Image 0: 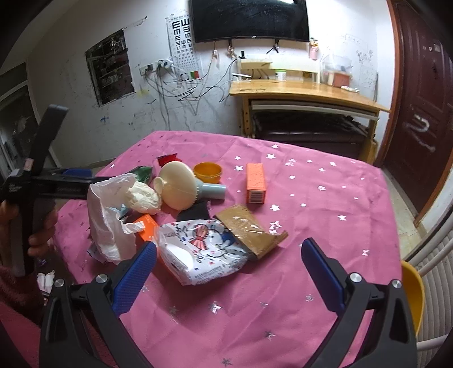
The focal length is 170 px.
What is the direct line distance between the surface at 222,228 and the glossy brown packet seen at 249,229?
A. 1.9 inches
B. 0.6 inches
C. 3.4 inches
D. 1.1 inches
D.
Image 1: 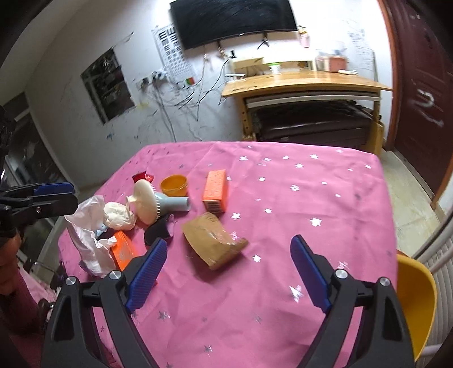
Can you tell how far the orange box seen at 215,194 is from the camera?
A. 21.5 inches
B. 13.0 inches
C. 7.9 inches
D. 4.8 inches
C.
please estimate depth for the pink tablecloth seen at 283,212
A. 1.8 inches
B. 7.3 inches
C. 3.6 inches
B.
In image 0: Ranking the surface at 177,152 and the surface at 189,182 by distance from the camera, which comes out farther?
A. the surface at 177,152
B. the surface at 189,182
A.
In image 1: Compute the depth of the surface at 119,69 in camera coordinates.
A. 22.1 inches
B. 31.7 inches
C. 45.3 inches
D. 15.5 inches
C.
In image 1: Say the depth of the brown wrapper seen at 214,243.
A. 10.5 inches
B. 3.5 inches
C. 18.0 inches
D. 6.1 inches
D.
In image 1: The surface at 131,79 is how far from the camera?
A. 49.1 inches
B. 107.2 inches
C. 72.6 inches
A.
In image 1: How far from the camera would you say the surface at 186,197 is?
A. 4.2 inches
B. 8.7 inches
B.
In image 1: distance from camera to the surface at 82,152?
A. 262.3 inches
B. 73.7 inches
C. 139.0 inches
B.
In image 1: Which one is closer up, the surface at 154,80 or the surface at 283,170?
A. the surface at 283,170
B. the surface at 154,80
A.
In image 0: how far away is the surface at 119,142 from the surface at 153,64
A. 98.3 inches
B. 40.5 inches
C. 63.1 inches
B.
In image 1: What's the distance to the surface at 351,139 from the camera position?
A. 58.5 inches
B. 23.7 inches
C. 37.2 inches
C.
